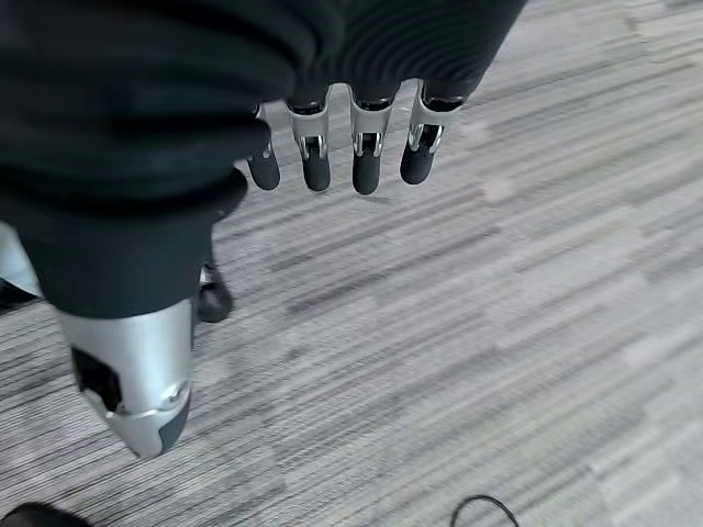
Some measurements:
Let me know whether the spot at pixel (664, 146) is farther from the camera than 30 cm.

yes

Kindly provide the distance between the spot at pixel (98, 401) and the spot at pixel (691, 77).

108.7 cm

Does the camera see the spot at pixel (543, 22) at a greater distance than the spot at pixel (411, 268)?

yes

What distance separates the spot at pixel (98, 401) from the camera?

8.1 cm

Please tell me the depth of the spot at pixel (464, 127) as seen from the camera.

56.8 cm

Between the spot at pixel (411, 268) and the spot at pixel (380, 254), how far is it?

5.2 cm

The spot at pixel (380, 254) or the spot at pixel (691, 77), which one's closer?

the spot at pixel (380, 254)

